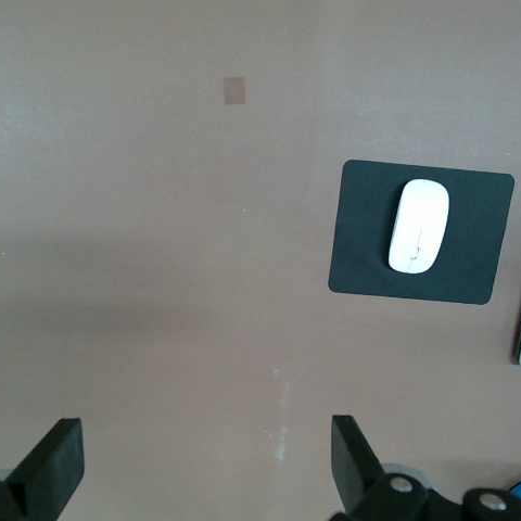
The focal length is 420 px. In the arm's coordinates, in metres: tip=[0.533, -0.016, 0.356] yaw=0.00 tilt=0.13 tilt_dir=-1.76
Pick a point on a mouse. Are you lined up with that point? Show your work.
Mouse: pixel (423, 205)
Spot straight below the gripper: (234, 253)
Error right in the image ≈ 0.221 m
Error up in the image ≈ 0.057 m
Image right, in the arm's axes = (cos(yaw), sin(yaw)) = (cos(0.00), sin(0.00)) = (1.000, 0.000)
Image up, in the arm's axes = (-sin(yaw), cos(yaw)) = (0.000, 1.000)
Move = error right · image right + error up · image up = 0.221 · (1.000, 0.000) + 0.057 · (0.000, 1.000) = (0.221, 0.057) m
Goal = tip + move = (0.533, -0.016) + (0.221, 0.057) = (0.754, 0.041) m
Distance to move = √(0.221² + 0.057²) = 0.228 m
Lined up (within 0.02 m)? 0.228 ≥ 0.02, so no
